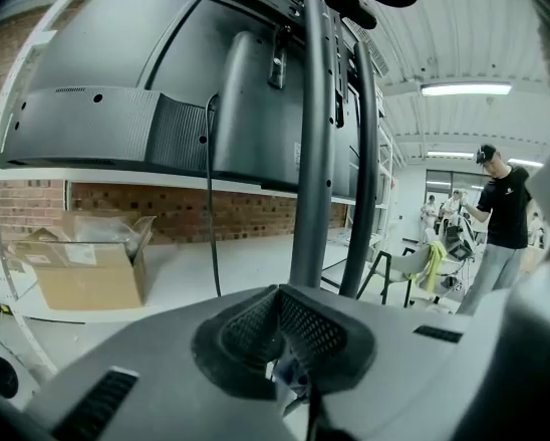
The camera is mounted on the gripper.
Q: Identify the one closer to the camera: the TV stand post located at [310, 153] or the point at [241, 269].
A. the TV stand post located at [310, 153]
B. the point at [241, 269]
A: A.
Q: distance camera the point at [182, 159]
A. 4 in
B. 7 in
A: B.
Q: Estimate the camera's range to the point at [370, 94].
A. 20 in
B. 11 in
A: B.
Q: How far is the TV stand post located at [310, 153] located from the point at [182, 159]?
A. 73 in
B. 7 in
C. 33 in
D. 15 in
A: B.
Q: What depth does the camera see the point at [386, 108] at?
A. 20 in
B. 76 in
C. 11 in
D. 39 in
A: B.
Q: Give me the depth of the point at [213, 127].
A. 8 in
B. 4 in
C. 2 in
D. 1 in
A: A.
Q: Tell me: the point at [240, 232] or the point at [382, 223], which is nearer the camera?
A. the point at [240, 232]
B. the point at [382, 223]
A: A.
